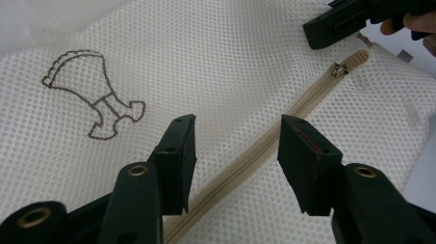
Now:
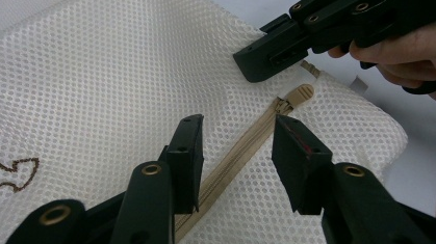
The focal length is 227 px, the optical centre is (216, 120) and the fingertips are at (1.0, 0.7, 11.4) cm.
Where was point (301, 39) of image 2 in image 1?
[362, 11]
